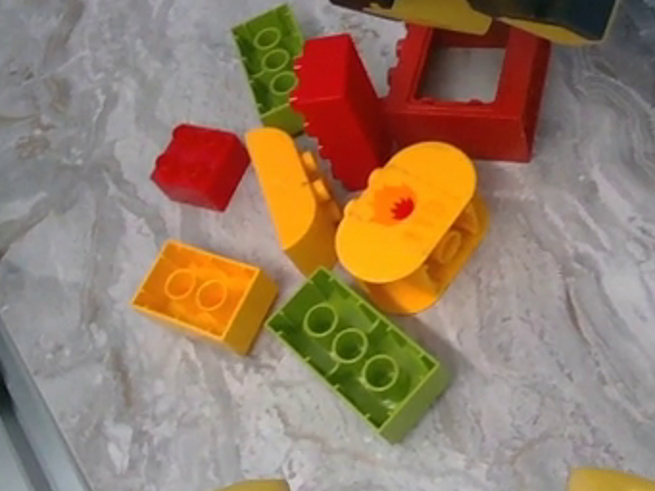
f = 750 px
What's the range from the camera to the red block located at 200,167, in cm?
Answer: 32.7 cm.
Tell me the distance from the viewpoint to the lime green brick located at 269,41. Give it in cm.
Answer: 36.4 cm.
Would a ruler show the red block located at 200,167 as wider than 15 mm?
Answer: Yes.
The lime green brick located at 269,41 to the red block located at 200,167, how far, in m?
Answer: 0.077 m.
